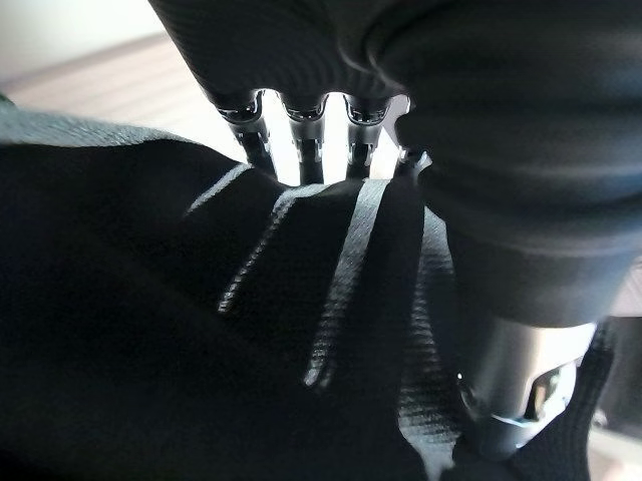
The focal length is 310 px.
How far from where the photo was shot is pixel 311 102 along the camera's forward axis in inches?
4.44

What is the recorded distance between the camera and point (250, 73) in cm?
8.5

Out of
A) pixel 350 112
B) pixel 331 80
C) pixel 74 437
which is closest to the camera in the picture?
pixel 74 437

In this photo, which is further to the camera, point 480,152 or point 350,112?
point 350,112

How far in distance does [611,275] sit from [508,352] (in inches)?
0.93

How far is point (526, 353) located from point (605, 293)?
0.02 metres

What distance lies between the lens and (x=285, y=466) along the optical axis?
6.6 centimetres

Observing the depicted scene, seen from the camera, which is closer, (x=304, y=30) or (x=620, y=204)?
(x=620, y=204)

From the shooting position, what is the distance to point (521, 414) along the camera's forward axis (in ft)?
0.23

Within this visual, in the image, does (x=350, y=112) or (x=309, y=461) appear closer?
(x=309, y=461)

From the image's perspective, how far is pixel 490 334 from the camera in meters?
0.07

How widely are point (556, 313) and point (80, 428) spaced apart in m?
0.10

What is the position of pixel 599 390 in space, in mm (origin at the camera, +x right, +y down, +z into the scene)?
(64, 31, 72)

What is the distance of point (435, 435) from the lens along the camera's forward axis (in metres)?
0.08

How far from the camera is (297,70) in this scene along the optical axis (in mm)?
81

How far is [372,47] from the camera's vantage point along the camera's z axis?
60 mm

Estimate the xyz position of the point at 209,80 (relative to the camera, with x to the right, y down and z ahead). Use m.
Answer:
(-0.033, -0.050, 0.089)

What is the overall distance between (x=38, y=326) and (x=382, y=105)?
0.395ft

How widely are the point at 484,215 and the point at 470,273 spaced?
0.01 meters

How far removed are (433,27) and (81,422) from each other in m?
0.10

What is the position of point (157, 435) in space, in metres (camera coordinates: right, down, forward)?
(-0.035, 0.037, 0.065)

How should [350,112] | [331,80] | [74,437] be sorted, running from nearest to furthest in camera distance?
[74,437] < [331,80] < [350,112]

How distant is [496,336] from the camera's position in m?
0.06
